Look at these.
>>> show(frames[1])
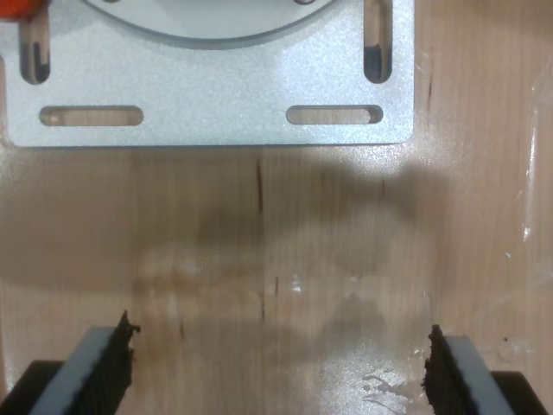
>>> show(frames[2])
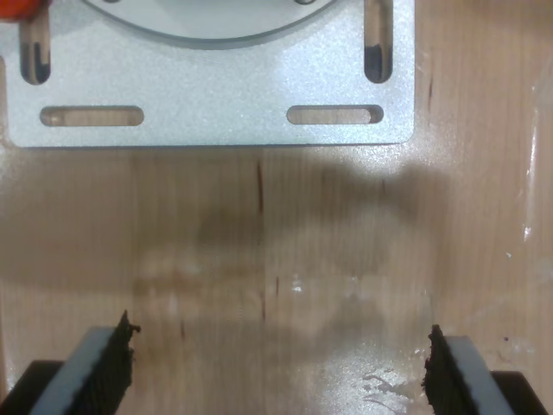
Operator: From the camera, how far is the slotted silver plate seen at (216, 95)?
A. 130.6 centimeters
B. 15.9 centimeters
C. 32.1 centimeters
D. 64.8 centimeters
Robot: B. 15.9 centimeters
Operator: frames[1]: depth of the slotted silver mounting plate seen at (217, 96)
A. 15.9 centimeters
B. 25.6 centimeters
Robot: A. 15.9 centimeters
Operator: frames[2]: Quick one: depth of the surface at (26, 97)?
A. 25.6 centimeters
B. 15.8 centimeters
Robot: B. 15.8 centimeters
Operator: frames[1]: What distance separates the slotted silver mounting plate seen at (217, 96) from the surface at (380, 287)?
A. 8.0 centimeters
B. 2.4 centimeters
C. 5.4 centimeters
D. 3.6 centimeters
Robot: A. 8.0 centimeters
